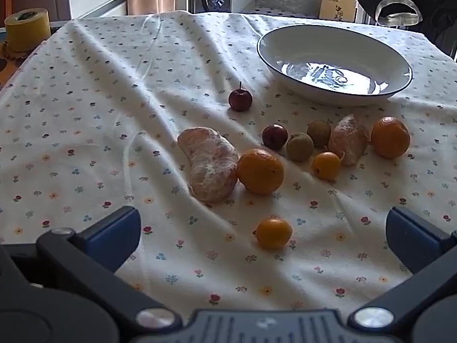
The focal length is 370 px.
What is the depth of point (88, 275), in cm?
7.0
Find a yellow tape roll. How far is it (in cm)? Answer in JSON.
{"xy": [25, 27], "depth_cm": 49.1}
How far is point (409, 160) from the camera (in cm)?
37.0
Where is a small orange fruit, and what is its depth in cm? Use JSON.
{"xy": [259, 169], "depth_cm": 29.8}
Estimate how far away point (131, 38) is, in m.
0.559
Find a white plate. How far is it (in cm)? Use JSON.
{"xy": [332, 65], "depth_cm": 52.1}
